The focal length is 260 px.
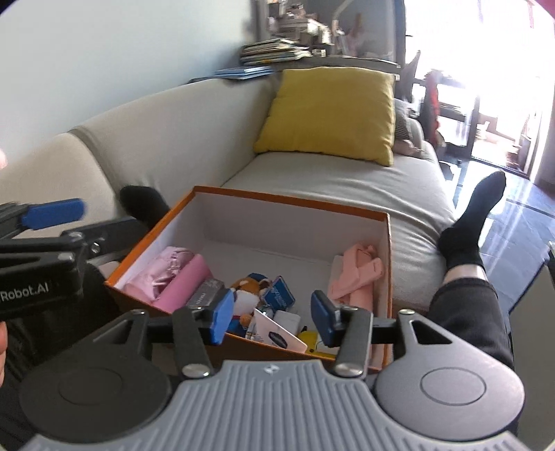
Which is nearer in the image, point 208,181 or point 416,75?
point 208,181

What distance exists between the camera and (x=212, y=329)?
0.286ft

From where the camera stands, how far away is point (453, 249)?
0.415 metres

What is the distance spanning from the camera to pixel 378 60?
2.906ft

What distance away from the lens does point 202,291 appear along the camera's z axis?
0.317 m

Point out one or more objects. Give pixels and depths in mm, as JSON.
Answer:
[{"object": "small plush animal", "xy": [248, 288], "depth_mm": 317}, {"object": "white card", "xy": [278, 335], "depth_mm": 212}, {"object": "pink case", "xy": [184, 284], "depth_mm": 306}, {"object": "pink pouch", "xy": [173, 265], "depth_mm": 320}, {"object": "pink toy", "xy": [356, 278], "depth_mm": 294}, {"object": "yellow cushion", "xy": [330, 115], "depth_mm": 767}]

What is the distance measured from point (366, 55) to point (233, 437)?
2.248 metres

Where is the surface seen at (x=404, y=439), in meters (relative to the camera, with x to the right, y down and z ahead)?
(0.024, 0.037, 0.032)

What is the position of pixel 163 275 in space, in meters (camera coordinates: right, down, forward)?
(-0.139, 0.047, 0.303)

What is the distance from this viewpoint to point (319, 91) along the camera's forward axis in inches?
31.70

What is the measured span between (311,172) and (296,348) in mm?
561

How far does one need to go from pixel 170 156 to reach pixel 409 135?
79.4 centimetres

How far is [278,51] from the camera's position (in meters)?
0.972

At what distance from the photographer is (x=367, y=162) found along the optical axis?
72.1cm

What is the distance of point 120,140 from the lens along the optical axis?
0.453 m

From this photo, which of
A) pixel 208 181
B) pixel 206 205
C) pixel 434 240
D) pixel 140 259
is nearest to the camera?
pixel 140 259

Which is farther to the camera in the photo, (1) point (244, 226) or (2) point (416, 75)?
(2) point (416, 75)

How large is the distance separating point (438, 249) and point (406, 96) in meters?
1.298
